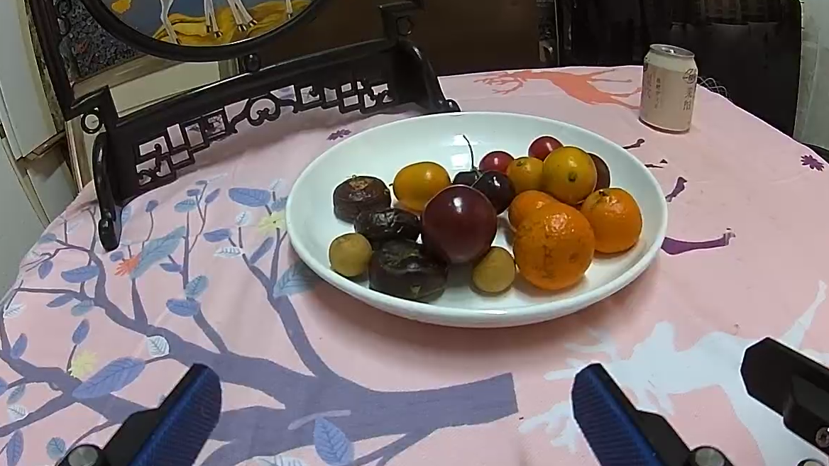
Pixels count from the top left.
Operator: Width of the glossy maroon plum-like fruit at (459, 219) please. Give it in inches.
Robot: Somewhere near 1.5 inches.
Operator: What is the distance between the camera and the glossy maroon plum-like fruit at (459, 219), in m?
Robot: 0.215 metres or so.
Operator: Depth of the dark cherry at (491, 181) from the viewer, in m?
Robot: 0.269 metres from the camera.
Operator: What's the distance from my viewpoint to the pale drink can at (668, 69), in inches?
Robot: The camera is 14.4 inches from the pale drink can at (668, 69).
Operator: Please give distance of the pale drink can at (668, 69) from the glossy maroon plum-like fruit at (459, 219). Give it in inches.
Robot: ~13.5 inches
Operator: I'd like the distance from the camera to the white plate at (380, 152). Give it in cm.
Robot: Maybe 36.3 centimetres.
